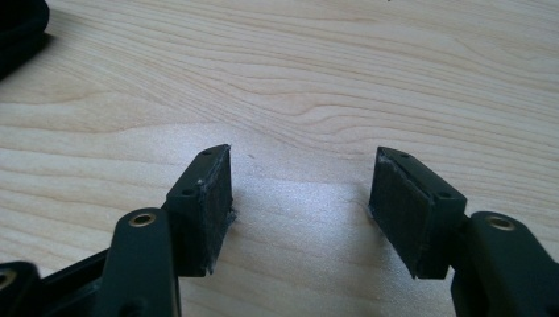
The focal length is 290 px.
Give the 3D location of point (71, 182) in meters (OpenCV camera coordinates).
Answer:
(-0.080, 0.010, 0.110)

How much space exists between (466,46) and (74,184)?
195mm

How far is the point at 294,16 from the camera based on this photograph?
162 mm

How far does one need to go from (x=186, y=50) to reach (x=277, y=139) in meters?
0.07

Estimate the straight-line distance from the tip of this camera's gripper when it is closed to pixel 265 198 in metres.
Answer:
0.02

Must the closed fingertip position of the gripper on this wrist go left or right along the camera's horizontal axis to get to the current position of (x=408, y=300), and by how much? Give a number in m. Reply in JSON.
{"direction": "right", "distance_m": 0.032}

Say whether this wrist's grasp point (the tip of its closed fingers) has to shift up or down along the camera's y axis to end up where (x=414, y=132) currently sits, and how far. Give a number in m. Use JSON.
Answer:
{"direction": "up", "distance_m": 0.017}

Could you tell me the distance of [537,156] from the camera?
11.7 cm

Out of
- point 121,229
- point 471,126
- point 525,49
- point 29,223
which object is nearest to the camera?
point 121,229

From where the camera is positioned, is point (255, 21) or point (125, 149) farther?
point (255, 21)

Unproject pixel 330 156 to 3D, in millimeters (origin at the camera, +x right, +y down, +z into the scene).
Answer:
(21, -1, 116)

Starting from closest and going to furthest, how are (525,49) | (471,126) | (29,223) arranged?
(29,223)
(471,126)
(525,49)

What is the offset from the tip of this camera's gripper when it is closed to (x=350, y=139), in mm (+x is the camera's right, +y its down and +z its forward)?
(21, -14, 8)

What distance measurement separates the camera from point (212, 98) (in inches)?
5.18

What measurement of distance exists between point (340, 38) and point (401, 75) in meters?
0.04

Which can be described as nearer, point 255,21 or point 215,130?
point 215,130

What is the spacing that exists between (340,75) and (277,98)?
3.4 centimetres

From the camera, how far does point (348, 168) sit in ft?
0.37

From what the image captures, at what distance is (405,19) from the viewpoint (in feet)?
0.53

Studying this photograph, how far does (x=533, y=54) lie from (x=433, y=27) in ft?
0.17

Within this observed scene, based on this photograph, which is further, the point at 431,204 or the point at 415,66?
the point at 415,66

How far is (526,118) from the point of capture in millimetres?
127

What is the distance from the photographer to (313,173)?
112mm

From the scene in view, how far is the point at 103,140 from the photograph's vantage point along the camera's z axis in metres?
0.12

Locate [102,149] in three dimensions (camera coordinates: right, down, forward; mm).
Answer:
(-73, -3, 118)

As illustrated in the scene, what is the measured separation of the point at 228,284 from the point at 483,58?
161 mm

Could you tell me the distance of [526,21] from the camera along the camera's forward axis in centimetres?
16.1
